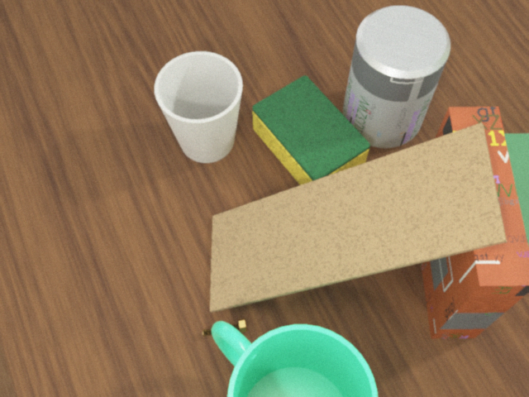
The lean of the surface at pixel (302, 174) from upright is 0 deg.
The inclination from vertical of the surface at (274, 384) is 90 deg.
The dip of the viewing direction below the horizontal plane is 63 deg.
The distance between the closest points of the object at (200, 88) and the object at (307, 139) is 0.6in.
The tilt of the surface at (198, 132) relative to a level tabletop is 82 deg.
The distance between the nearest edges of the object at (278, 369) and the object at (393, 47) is 8.1in.
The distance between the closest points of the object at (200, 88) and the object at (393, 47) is 3.6in.
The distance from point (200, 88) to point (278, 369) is 9.8in.
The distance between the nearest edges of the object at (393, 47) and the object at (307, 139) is 0.4in.
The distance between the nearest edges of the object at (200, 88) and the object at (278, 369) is 6.2in.
